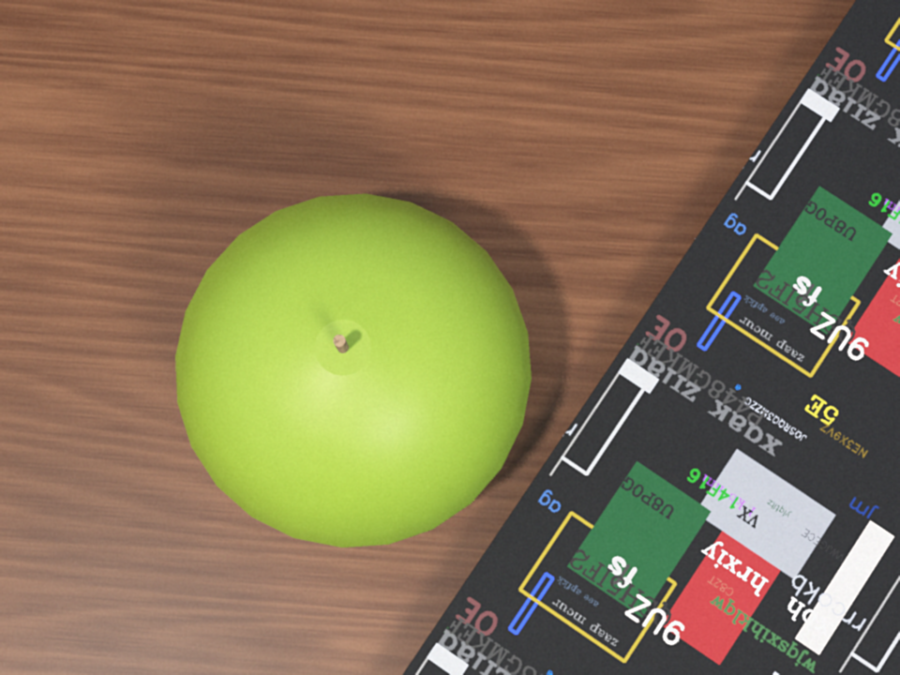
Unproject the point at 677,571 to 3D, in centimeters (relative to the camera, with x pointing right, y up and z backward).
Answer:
(5.6, -5.8, -37.8)

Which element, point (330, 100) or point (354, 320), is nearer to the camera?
point (354, 320)

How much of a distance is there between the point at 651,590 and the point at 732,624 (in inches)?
0.85

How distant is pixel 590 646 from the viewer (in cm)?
37.5

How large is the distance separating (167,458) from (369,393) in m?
0.094

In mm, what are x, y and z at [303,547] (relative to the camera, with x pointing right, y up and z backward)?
(-37, -54, -390)

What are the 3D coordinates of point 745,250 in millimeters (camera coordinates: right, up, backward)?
(75, 22, -390)

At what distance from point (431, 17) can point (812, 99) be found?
103 mm

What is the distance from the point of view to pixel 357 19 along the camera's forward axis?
410 millimetres

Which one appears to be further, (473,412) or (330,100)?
(330,100)

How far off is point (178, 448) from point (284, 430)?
0.262 ft

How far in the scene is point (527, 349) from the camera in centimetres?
35.1

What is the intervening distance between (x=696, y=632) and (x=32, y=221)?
20.1 centimetres

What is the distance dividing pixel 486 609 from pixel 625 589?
1.37 inches

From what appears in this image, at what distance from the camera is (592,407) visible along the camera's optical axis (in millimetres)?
384

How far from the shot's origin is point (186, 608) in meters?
0.387

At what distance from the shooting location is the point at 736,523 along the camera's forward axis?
38.0 centimetres

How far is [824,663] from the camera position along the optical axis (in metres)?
0.375

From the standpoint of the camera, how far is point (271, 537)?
0.390 m

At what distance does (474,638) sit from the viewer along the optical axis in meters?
0.376
